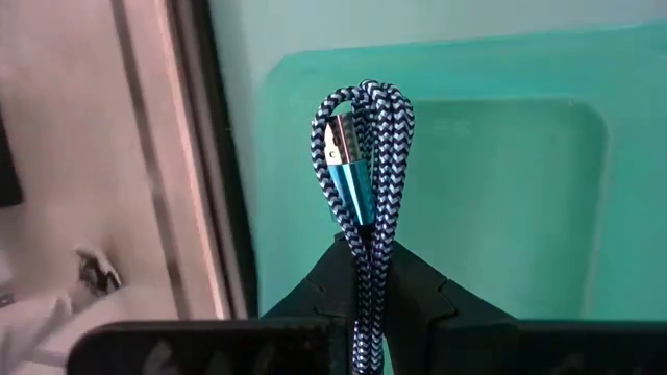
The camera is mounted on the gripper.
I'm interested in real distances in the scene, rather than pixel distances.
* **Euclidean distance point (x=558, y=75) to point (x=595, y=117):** 1.9 cm.
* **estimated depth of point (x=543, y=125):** 12.0 cm.
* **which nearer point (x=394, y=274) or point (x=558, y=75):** Point (x=394, y=274).
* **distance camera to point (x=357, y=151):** 8.7 cm.
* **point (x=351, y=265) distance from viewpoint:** 8.1 cm.
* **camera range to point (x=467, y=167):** 13.2 cm.
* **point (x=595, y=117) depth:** 11.3 cm.
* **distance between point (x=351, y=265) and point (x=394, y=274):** 1.0 cm.
